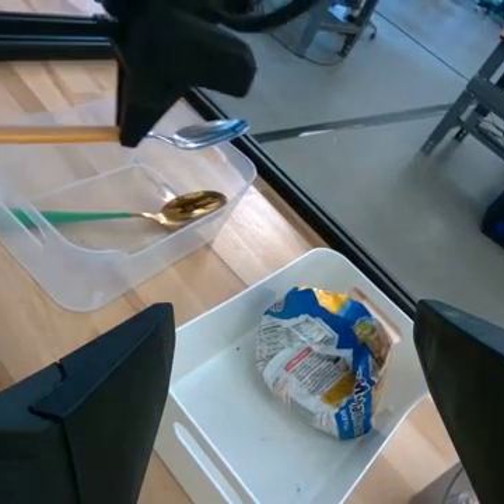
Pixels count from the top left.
If only the left half of the picture were kept, would the green handle be cropped out? -> No.
Suppose you trimmed away the left half of the picture. Would most of the white bin at x=88, y=259 remain? -> No.
If this photo were rotated a quarter turn anticlockwise, which part would the green handle end up in, top or bottom? -> Bottom.
